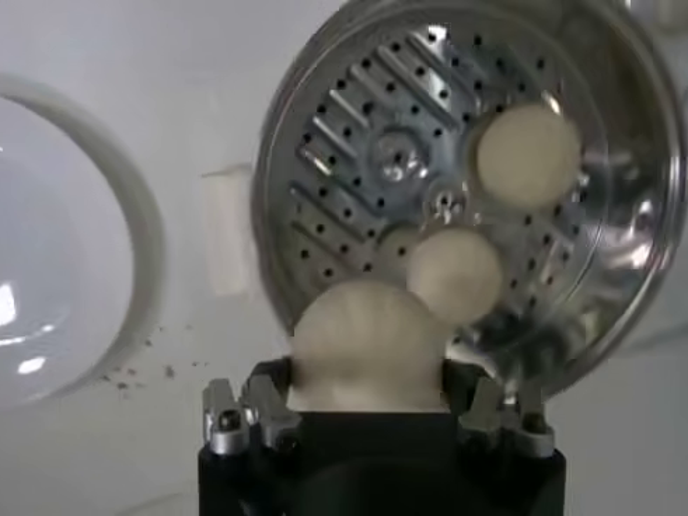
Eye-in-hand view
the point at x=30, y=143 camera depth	44 cm
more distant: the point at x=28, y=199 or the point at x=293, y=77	The point at x=28, y=199
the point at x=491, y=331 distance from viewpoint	39 cm
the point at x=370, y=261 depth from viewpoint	37 cm
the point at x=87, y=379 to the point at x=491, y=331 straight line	44 cm
